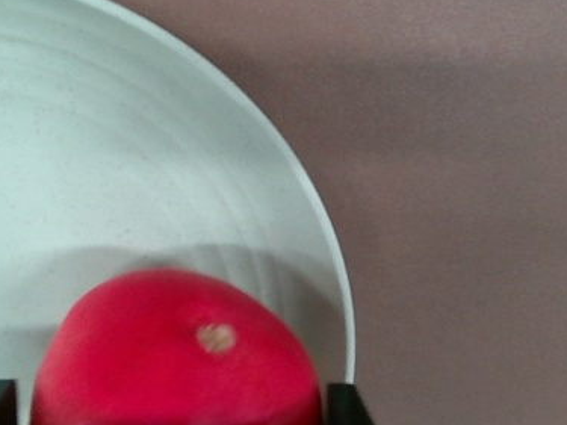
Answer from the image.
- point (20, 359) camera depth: 0.175 m
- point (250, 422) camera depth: 0.125 m
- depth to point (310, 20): 0.171 m
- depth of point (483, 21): 0.184 m
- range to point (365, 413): 0.137 m
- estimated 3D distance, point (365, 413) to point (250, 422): 0.028 m
